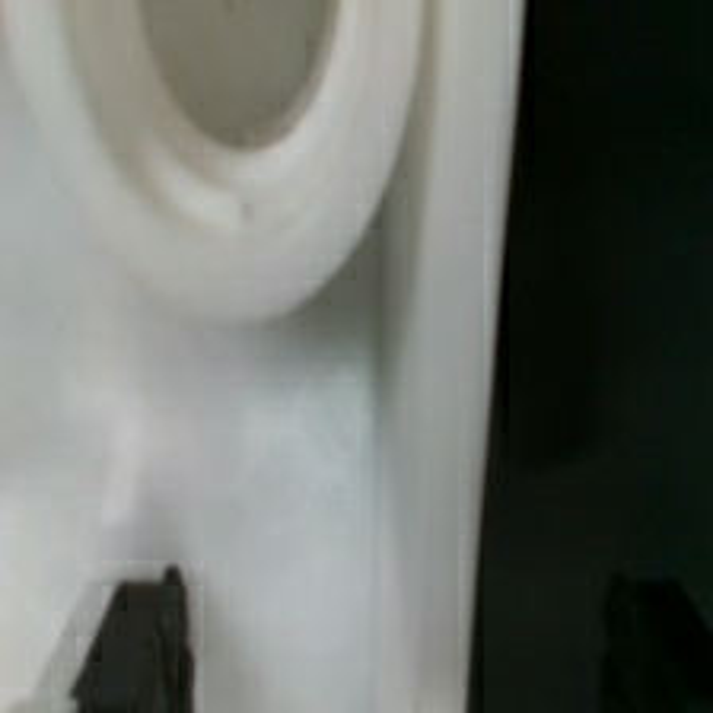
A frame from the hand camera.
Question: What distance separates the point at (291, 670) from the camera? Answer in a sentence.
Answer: Looking through the camera, the point at (291, 670) is about 3.5 inches away.

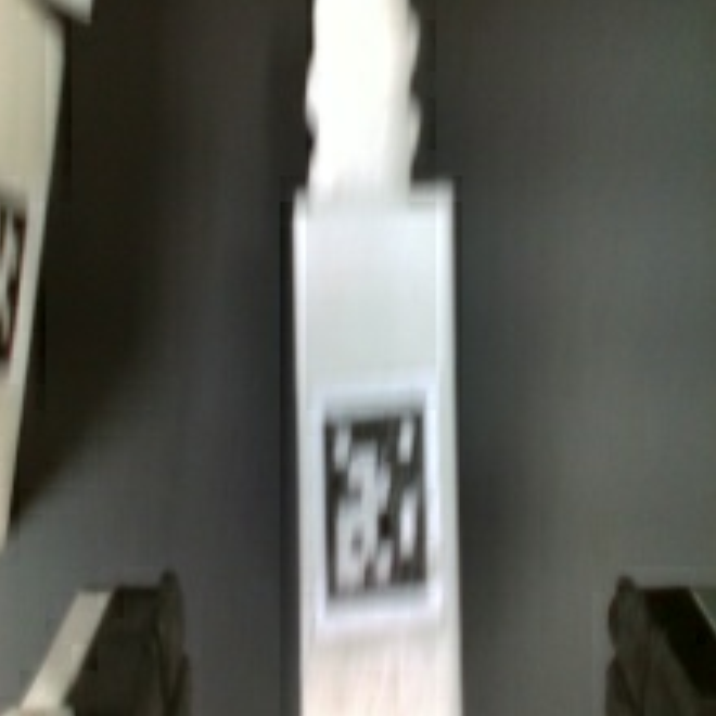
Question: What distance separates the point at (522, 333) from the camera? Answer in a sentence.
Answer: Looking through the camera, the point at (522, 333) is about 5.2 inches away.

